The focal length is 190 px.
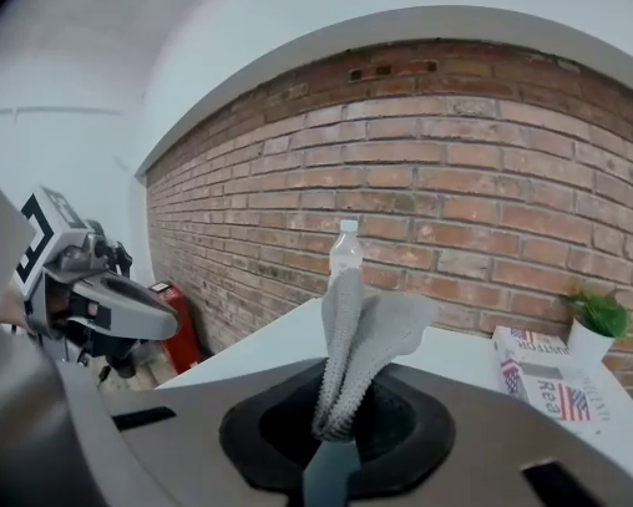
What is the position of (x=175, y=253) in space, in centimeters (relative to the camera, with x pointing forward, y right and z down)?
(123.1, -102.6, -1.0)

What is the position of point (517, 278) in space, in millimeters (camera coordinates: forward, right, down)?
(258, 413, 47)

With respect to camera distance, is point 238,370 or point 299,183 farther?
point 299,183

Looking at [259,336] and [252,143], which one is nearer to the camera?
[259,336]

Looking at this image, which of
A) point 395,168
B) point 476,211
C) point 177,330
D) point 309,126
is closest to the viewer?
point 177,330

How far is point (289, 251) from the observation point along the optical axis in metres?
0.587

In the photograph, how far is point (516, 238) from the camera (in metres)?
0.255

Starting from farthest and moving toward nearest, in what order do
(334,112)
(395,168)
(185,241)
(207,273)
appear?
(185,241)
(207,273)
(334,112)
(395,168)

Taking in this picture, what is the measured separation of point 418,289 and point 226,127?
953mm

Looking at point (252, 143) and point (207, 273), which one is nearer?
point (252, 143)

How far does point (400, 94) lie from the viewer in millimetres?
345

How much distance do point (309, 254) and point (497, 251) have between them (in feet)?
1.537

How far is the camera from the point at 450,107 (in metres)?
0.291

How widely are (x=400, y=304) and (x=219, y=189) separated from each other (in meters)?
0.877

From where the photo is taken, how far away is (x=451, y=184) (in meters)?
0.321

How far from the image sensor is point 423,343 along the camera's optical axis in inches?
12.66

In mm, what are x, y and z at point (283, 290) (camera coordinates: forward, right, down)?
(629, -113, 125)

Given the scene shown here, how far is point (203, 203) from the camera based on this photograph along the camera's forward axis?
87.6 cm

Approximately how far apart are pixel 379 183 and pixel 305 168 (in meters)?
0.221

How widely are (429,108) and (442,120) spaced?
42 mm

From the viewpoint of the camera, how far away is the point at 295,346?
0.329 m

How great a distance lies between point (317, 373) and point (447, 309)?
408mm

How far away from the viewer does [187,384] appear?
0.221 m
